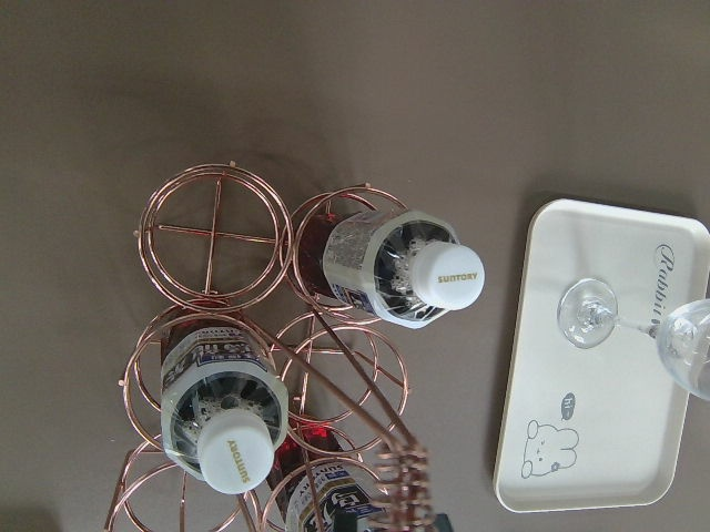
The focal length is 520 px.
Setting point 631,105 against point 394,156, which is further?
point 631,105

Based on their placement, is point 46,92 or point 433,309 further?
point 46,92

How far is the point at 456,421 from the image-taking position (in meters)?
0.486

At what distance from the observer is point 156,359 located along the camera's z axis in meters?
0.407

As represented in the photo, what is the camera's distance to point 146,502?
1.367 feet

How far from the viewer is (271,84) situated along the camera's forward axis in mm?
410

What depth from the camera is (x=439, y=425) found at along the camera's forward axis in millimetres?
482

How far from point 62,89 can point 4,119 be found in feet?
0.146

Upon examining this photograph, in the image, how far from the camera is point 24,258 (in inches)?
14.77

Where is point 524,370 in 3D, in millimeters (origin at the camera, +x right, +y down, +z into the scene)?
(163, 99, 500)

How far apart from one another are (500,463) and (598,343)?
6.12 inches

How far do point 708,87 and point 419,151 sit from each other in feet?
1.073

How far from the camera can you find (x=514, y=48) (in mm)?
464

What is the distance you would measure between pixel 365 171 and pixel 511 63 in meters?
0.169

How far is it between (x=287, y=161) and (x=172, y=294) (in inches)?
5.51

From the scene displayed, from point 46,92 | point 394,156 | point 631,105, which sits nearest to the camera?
point 46,92

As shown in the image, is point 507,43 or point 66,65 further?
point 507,43

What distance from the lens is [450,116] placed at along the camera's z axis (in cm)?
45.4

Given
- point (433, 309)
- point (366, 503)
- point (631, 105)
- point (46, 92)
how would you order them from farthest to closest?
1. point (631, 105)
2. point (46, 92)
3. point (366, 503)
4. point (433, 309)

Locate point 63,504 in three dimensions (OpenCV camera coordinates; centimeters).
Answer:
(-22.7, 18.4, 39.9)

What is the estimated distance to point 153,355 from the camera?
0.406m

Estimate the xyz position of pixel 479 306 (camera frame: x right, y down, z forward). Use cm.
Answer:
(11.6, 3.5, 48.1)

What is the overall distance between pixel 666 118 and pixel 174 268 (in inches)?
19.32
